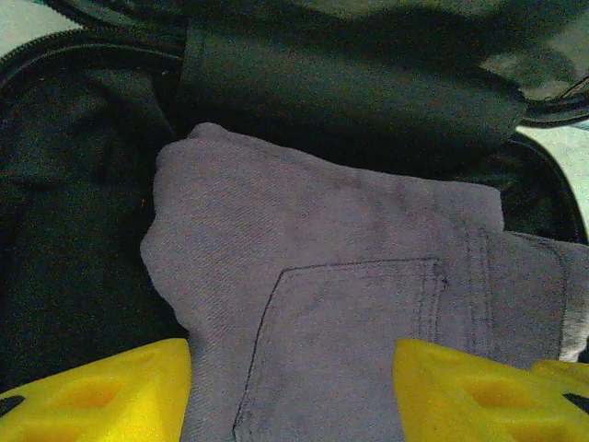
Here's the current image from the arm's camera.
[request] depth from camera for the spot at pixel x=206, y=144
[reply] about 17.0 centimetres
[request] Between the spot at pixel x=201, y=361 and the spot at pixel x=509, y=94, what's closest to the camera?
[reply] the spot at pixel x=201, y=361
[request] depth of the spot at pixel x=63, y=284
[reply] about 14.2 centimetres
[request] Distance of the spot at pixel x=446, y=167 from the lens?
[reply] about 27.4 centimetres
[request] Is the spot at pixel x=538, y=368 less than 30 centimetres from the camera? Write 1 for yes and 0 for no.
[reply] 1
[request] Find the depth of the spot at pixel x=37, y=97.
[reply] about 14.1 centimetres
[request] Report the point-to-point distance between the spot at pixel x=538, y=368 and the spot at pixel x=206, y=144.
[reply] about 17.7 centimetres
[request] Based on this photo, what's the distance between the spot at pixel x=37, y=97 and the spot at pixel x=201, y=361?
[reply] about 12.8 centimetres
